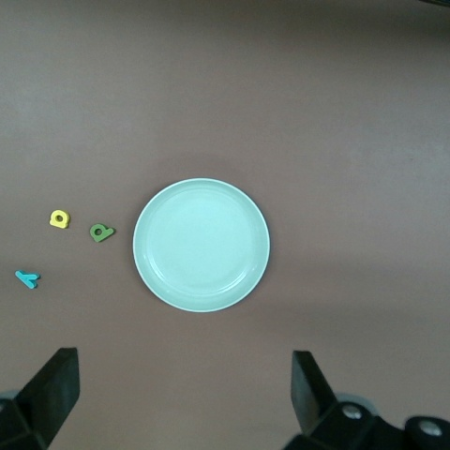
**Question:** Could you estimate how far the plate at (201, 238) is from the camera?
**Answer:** about 55.0 cm

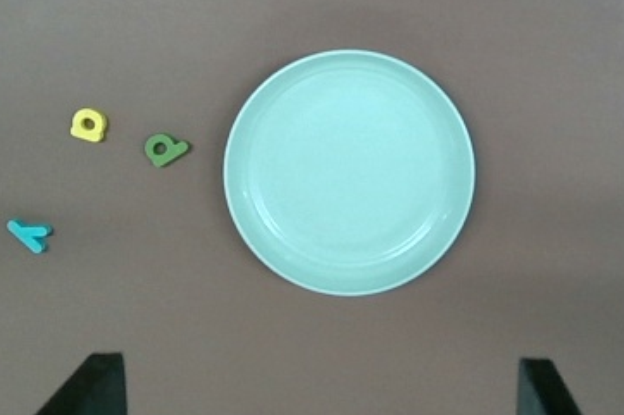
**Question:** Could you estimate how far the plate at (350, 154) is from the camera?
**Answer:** about 55.0 cm

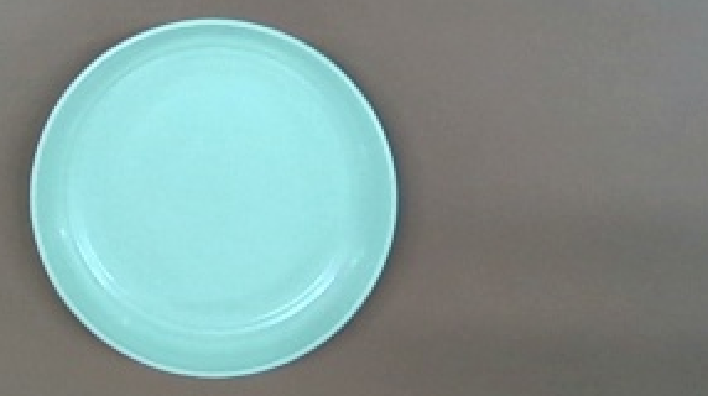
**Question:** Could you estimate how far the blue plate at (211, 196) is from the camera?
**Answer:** about 54.4 cm

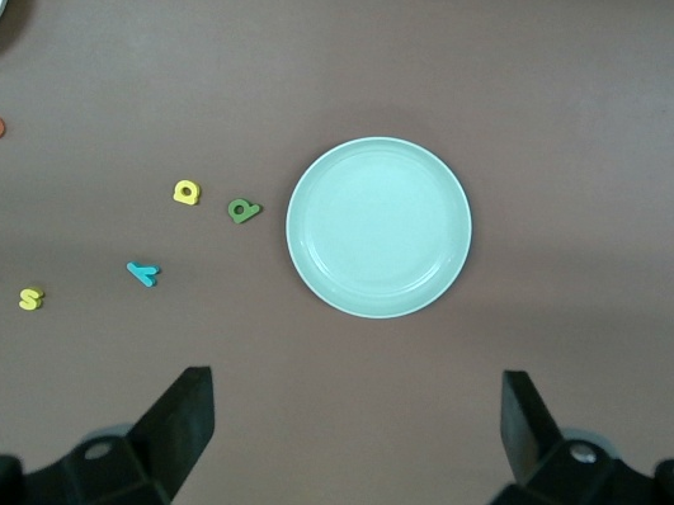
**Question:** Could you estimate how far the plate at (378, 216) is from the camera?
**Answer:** about 54.9 cm

